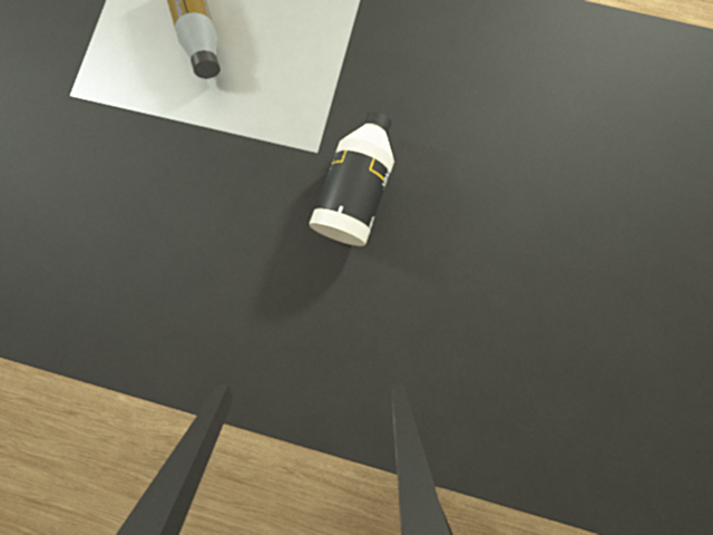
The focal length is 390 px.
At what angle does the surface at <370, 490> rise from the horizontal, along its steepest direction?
0°.

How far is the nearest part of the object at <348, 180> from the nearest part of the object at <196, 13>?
17 cm.

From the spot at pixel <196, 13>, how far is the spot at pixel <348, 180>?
26 cm.

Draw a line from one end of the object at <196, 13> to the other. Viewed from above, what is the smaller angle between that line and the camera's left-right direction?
72°.

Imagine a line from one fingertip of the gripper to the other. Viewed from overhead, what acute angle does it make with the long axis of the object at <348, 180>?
70°.

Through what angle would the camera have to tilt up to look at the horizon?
82°.

